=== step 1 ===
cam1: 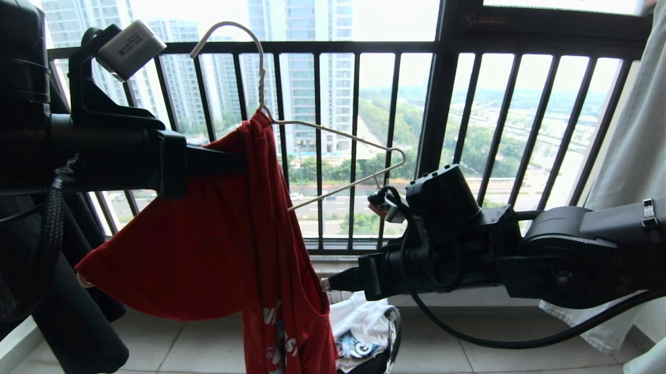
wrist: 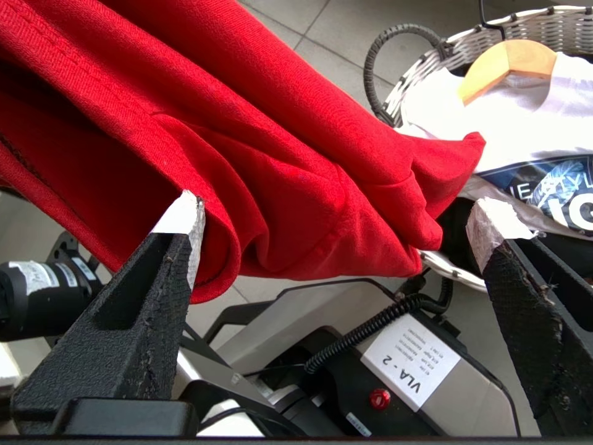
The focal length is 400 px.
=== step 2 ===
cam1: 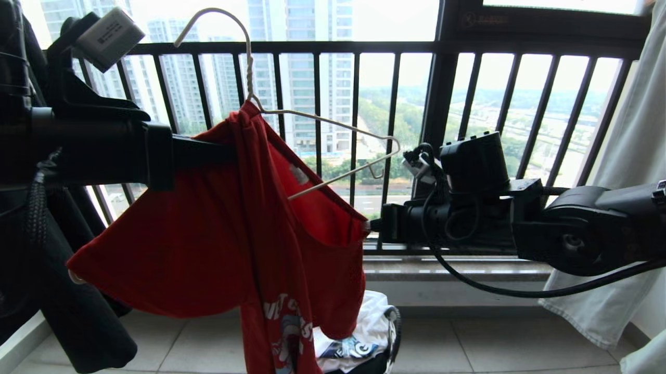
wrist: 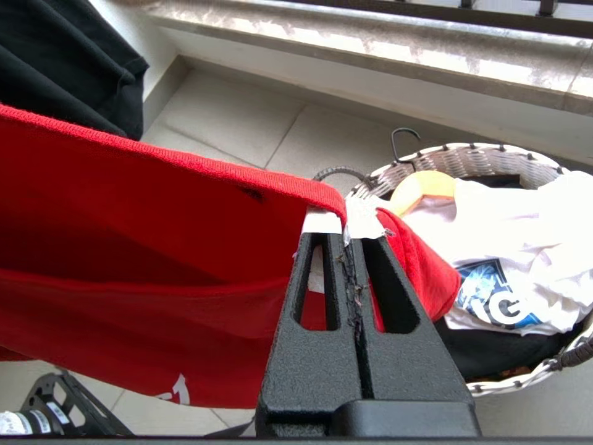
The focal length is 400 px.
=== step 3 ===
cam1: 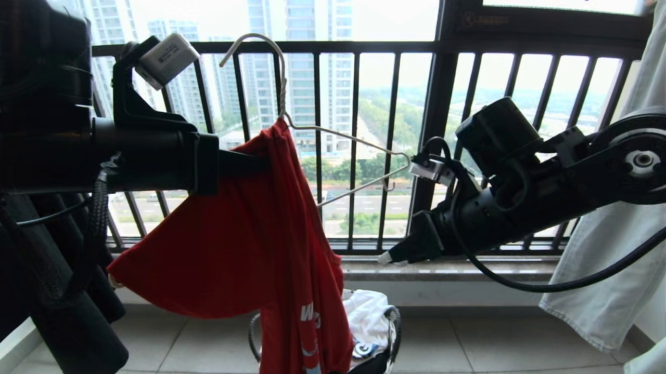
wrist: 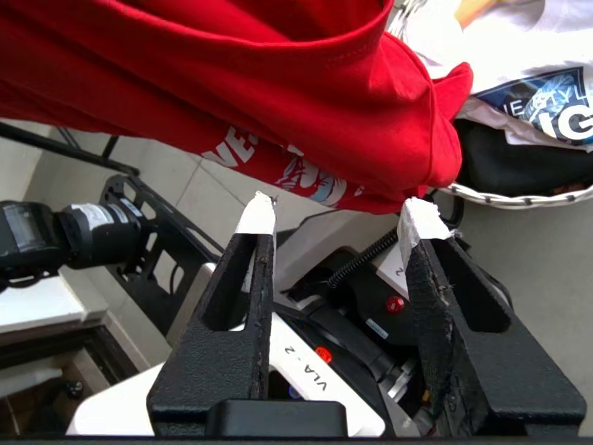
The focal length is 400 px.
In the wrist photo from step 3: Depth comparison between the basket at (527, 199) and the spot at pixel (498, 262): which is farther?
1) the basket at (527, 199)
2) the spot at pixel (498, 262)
2)
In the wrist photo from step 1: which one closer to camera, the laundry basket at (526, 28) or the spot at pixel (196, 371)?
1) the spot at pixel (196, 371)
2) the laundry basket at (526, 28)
1)
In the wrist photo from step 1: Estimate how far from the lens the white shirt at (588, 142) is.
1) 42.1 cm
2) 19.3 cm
1)
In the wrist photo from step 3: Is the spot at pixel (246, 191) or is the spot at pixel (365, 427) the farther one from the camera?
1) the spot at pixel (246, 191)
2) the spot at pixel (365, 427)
1)
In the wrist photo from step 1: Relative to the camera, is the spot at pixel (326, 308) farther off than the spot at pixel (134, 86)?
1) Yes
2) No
1)
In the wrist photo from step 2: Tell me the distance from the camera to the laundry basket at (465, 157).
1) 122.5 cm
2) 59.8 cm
2)
